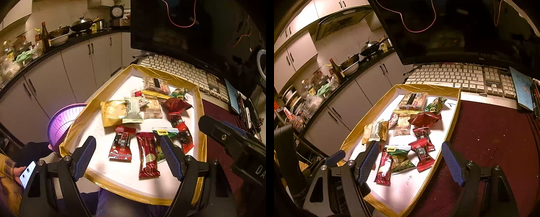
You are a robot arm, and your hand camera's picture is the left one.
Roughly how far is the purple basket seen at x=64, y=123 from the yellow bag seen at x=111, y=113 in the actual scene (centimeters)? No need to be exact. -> ~32 centimeters
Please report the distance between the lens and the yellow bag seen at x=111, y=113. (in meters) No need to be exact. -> ~0.18 meters
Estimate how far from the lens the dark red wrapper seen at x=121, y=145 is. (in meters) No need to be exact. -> ~0.16 meters
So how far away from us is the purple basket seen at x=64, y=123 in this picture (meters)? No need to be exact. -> ~0.38 meters
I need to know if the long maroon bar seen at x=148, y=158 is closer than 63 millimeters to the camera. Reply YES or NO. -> NO
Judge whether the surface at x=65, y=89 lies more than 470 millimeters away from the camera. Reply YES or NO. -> YES
